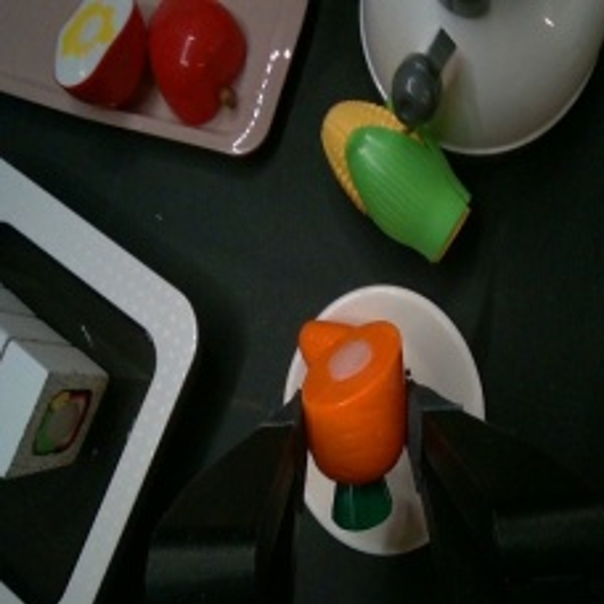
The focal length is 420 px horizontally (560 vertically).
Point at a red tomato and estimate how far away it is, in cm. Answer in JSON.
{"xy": [197, 49], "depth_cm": 22.5}
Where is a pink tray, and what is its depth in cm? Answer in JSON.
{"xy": [30, 30], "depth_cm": 27.2}
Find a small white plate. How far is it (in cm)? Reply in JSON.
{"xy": [435, 356], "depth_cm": 21.6}
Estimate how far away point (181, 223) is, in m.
0.24
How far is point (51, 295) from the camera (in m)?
0.24
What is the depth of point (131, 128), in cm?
24.2
